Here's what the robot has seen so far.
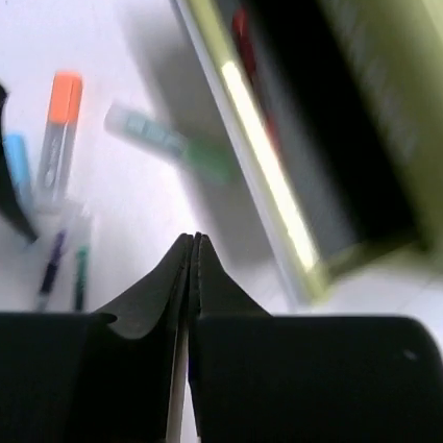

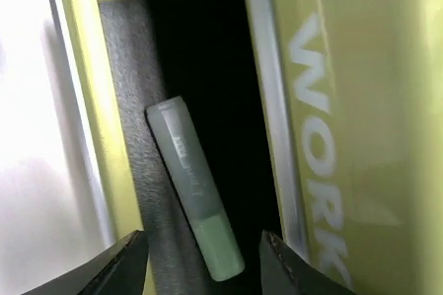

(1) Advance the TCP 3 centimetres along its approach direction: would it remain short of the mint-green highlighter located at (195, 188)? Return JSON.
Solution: {"value": true}
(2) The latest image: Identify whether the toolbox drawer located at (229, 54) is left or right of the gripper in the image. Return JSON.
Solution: {"value": "right"}
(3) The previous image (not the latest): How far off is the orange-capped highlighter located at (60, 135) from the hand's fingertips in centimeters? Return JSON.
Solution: {"value_cm": 24.1}
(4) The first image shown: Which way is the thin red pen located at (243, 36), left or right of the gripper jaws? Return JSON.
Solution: {"value": "right"}
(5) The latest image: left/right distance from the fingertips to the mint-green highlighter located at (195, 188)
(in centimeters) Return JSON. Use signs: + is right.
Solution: {"right_cm": -0.8}
